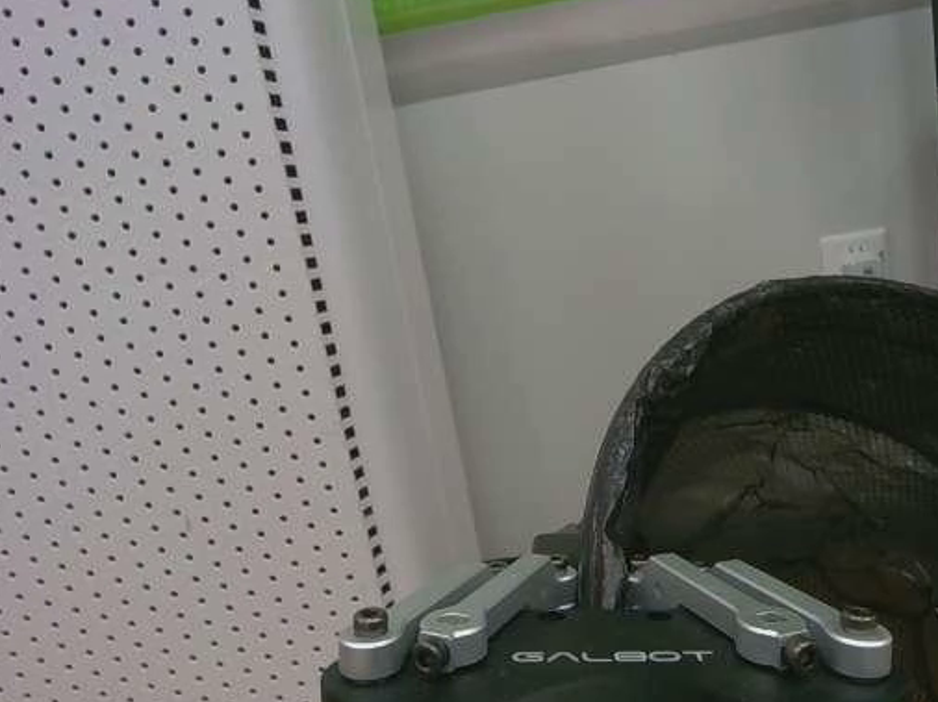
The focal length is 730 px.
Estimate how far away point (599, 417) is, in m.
0.99
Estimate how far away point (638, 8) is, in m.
0.88
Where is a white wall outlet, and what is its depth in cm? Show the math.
Pixel: (851, 252)
Edges: (821, 258), (886, 252)
Size in the image = sqrt((886 - 821)^2 + (258 - 252)^2) = 65 px
True size: about 8.1 cm
Distance = focal length * true size / size in the image = 730 * 8.1 / 65 = 91.0 cm
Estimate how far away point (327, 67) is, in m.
0.46
